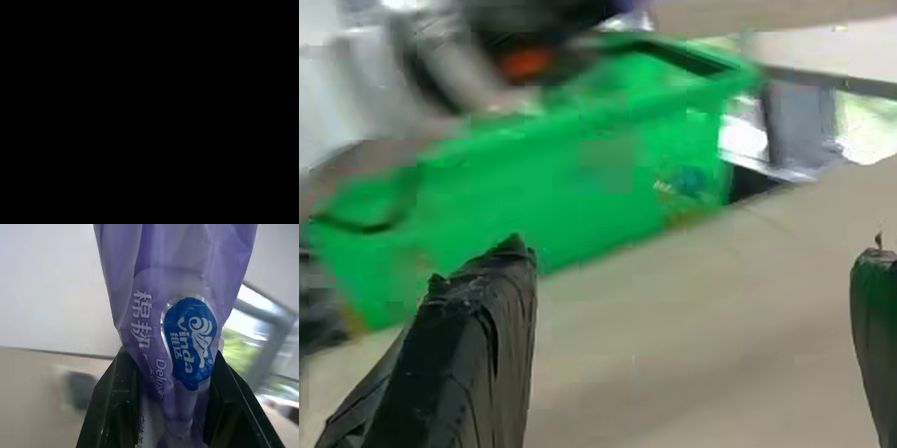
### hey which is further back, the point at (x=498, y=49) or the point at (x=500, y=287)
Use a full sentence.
Of the point at (x=498, y=49) and the point at (x=500, y=287), the one with the larger depth is the point at (x=498, y=49).

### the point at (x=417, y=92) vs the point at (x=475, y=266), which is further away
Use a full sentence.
Between the point at (x=417, y=92) and the point at (x=475, y=266), the greater distance from the camera belongs to the point at (x=417, y=92).

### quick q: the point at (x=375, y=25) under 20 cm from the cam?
no

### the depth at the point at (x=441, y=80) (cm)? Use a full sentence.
Judging by eye, the point at (x=441, y=80) is 26.5 cm from the camera.

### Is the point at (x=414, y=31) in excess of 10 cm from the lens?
yes

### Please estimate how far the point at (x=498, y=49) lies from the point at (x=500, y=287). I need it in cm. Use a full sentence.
Going straight from the point at (x=498, y=49) to the point at (x=500, y=287) covers 20.1 cm.

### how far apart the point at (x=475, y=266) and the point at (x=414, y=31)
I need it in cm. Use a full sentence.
The distance from the point at (x=475, y=266) to the point at (x=414, y=31) is 19.9 cm.

